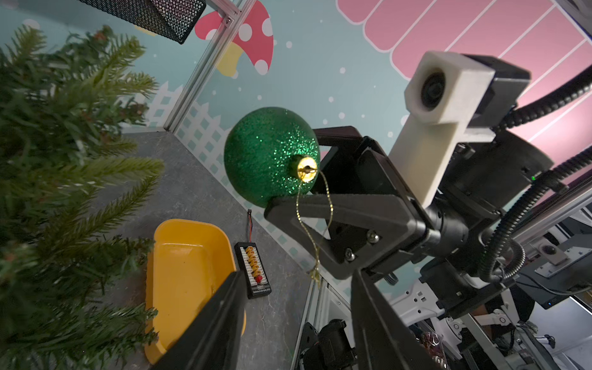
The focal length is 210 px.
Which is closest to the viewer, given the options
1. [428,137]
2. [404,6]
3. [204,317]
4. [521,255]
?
[204,317]

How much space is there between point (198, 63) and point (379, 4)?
56.7 cm

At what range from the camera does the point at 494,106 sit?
0.379 ft

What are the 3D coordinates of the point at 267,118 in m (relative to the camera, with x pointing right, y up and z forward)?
(-0.015, 0.033, 0.111)

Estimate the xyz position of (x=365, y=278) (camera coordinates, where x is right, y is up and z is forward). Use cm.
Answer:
(2.8, -3.5, 8.7)

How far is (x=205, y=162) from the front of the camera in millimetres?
809

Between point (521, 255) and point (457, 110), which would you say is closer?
point (457, 110)

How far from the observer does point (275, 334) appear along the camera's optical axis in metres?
0.527

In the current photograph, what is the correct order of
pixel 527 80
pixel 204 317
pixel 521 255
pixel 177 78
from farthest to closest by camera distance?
pixel 177 78, pixel 521 255, pixel 527 80, pixel 204 317

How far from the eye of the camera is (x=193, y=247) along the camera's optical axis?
519 mm

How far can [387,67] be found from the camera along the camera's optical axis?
59.3 cm

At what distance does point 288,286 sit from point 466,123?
0.651 meters

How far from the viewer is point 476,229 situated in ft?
0.610

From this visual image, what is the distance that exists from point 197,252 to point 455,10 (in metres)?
0.852

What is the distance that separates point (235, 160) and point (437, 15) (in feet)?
2.302

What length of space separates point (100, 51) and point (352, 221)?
150mm

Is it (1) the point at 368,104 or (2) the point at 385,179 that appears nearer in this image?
(2) the point at 385,179

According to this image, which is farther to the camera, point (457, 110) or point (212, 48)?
point (212, 48)

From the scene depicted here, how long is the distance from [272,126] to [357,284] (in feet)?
0.259

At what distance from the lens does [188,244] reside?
20.12 inches

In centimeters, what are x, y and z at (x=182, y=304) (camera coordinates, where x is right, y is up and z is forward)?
(-22.1, -21.7, 42.0)

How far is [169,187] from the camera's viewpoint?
1.927 feet

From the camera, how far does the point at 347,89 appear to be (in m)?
0.632
